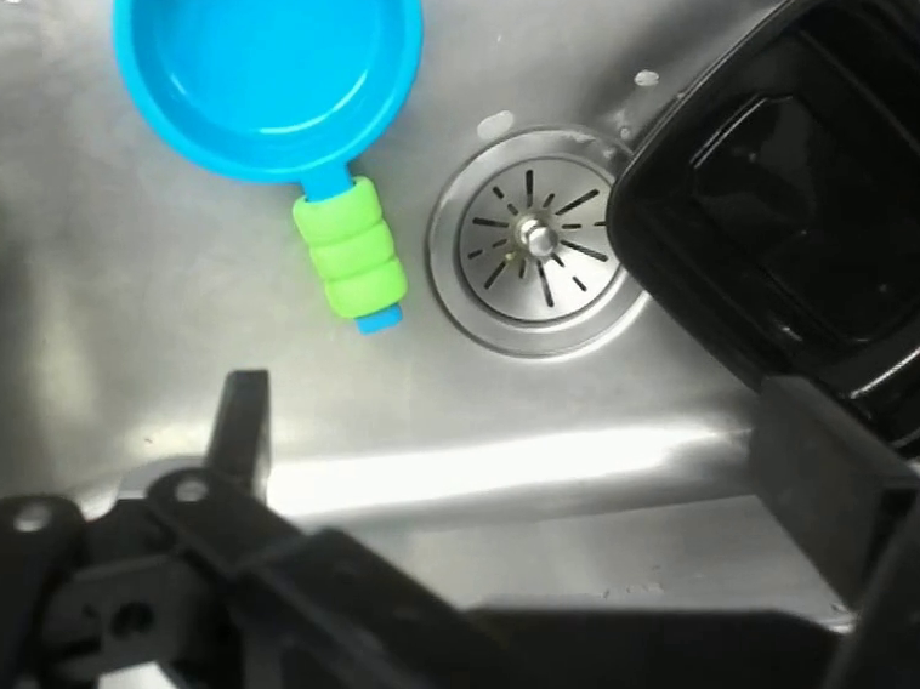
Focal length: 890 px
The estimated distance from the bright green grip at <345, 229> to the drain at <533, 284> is 109 millimetres.
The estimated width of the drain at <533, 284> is 84 millimetres.
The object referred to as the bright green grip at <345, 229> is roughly 52 millimetres long.
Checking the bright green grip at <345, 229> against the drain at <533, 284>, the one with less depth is the bright green grip.
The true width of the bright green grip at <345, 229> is 35 millimetres.
